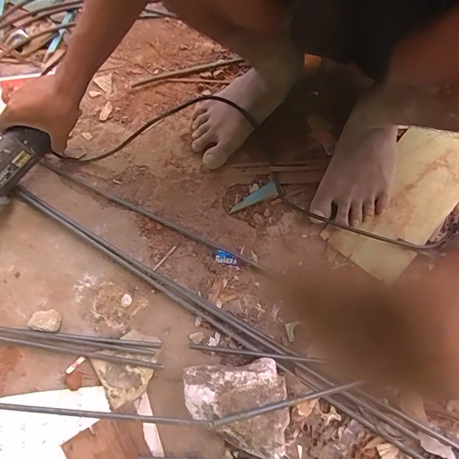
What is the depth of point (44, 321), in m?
0.515
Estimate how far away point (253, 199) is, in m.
0.575
